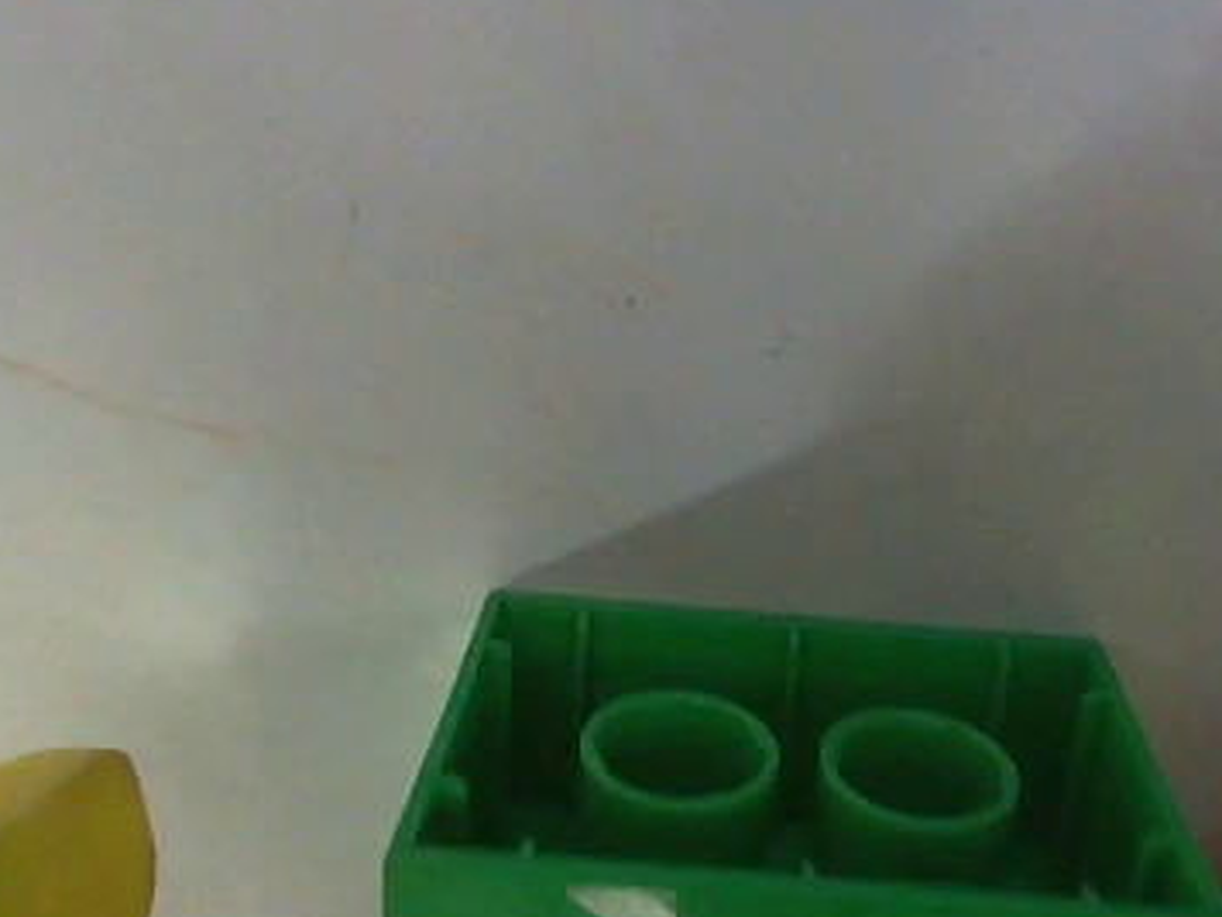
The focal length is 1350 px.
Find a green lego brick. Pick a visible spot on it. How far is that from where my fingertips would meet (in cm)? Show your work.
Where the fingertips would meet: pixel (743, 819), depth ≈ 9.4 cm
Green lego brick: pixel (750, 884), depth ≈ 7.5 cm
Forward = object depth − fingertip depth = 7.5 − 9.4 = -1.9 cm
Right of the fingertips ≈ 0.0 cm
Down from the fingertips ≈ -0.3 cm
Total distance = √(forward² + right² + down²) = √((-1.9)² + 0.0² + (-0.3)²) = 1.9 cm
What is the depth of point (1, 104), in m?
0.094
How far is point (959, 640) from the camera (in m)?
0.101
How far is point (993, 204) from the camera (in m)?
0.094
